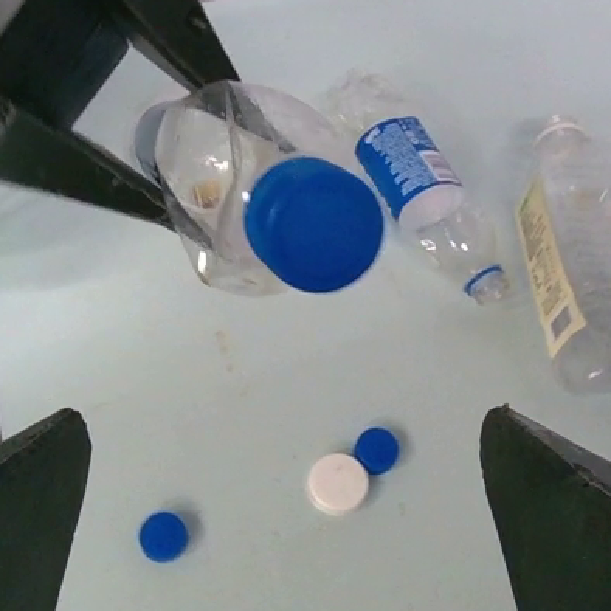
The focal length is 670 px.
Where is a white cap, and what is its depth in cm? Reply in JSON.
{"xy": [335, 479], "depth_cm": 43.9}
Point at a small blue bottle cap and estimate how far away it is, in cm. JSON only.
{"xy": [162, 534], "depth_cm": 42.0}
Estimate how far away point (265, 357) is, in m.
0.49
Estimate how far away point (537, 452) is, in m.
0.11
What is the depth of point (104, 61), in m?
0.23
